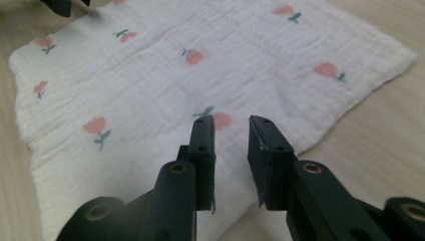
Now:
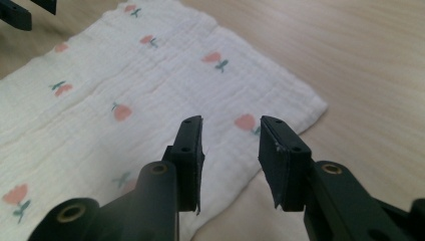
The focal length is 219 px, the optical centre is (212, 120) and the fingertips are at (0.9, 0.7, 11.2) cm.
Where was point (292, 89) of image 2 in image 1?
[375, 41]
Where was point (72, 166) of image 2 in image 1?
[148, 102]
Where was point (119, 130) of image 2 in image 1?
[193, 72]
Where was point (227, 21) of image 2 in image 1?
out of view
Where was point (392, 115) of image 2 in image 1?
out of view
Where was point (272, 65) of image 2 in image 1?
[349, 19]
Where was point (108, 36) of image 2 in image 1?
out of view
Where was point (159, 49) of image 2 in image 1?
[225, 2]
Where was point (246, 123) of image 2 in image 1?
[326, 70]
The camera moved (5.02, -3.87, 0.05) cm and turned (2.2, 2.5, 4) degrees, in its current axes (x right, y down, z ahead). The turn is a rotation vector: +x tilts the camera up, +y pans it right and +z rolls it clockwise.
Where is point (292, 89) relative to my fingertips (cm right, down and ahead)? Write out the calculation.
Same point in image 1: (375, 41)
Lens distortion: small
Corrected for the turn = (375, 41) rotated by (-2.2, -2.5, -4) degrees = (353, 42)
Shift in x = 353 - 292 = 61 px
Pixels from centre = 353 - 212 = 141 px
Depth = (focal length * move right - pixels from centre * move ahead) / shift = (219 * 5.02 - 141 * 0.05) / 61 = (1099.38 - 7.05) / 61 = 1092.33 / 61 = 17.9 cm
Right of the camera = (x - centre x) * depth / focal length = (292 - 212) * 17.9 / 219 = 6.5 cm
Down from the camera = (y - centre y) * depth / focal length = (89 - 120) * 17.9 / 219 = -2.5 cm
From the fingertips = (right, down, depth) - fingertips = (6.5, -2.5, 17.9) - (0.9, 0.7, 11.2) = (5.6, -3.2, 6.7) cm
Between the fingers? no
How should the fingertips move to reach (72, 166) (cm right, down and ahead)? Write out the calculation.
Same point in image 1: (148, 102)
Lens distortion: small
Corrected for the turn = (148, 102) rotated by (-2.2, -2.5, -4) degrees = (137, 115)
Shift in x = 137 - 72 = 65 px
Pixels from centre = 137 - 212 = -75 px
Depth = (focal length * move right - pixels from centre * move ahead) / shift = (219 * 5.02 - (-75) * 0.05) / 65 = (1099.38 - (-3.75)) / 65 = 1103.13 / 65 = 17.0 cm
Right of the camera = (x - centre x) * depth / focal length = (72 - 212) * 17.0 / 219 = -10.9 cm
Down from the camera = (y - centre y) * depth / focal length = (166 - 120) * 17.0 / 219 = 3.6 cm
From the fingertips = (right, down, depth) - fingertips = (-10.9, 3.6, 17.0) - (0.9, 0.7, 11.2) = (-11.8, 2.9, 5.8) cm
Between the fingers? no
